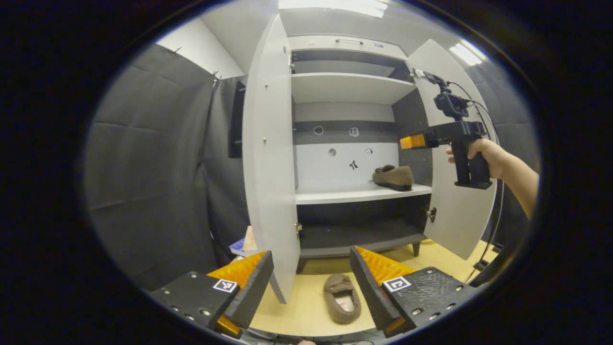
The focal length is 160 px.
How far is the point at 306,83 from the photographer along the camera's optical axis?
500 millimetres

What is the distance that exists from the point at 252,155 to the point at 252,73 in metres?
0.147

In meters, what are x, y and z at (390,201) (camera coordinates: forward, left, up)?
(0.664, -0.407, -0.148)

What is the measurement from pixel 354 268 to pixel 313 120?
2.327ft

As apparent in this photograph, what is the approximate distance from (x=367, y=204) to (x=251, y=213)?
1.997ft

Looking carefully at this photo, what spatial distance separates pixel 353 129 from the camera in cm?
69.7

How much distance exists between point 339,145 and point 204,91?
123.7 centimetres

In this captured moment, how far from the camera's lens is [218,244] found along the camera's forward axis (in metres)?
0.975

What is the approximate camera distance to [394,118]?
67.5 cm

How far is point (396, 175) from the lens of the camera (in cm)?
44.5

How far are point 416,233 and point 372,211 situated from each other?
0.845ft

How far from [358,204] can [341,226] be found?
15.0cm

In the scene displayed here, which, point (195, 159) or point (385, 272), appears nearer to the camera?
point (385, 272)

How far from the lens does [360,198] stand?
1.323 ft

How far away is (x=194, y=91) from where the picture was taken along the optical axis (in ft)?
2.566

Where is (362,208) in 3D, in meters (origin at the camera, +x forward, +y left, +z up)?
(0.669, -0.257, -0.176)

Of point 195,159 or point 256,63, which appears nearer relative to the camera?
point 256,63

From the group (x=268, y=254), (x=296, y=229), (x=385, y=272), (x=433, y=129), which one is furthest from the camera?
(x=296, y=229)

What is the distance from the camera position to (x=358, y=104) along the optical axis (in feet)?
2.245

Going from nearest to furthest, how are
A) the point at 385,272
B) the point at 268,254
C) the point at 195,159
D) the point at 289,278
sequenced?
the point at 385,272 → the point at 268,254 → the point at 289,278 → the point at 195,159

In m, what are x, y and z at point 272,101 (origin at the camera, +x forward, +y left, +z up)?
(0.252, 0.065, 0.158)

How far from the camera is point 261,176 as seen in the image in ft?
0.668

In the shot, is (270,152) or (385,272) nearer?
(385,272)
